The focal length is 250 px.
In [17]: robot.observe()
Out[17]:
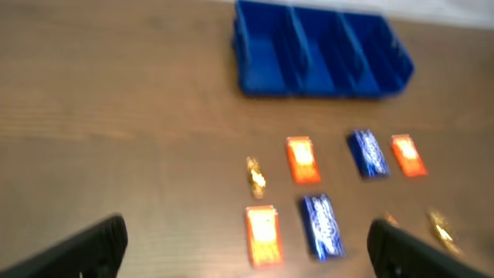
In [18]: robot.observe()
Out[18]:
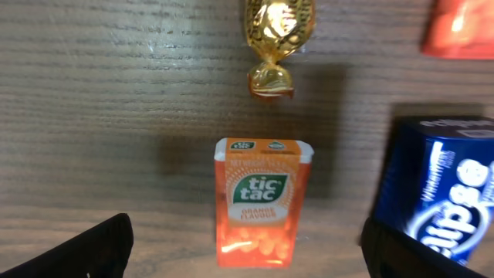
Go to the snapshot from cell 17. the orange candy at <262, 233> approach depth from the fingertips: 15.8cm
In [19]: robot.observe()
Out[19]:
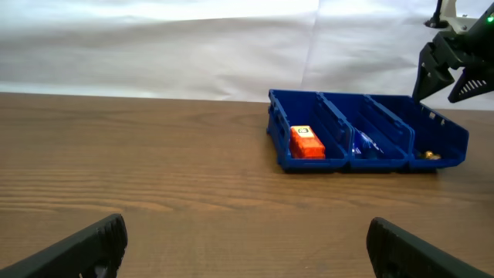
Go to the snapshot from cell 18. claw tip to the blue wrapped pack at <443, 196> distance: 7.8cm
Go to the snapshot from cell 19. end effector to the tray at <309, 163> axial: 25.3cm
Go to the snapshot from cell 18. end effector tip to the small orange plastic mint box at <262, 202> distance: 1.4cm
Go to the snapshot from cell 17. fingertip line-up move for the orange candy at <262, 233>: right: 1.6cm; down: 17.1cm
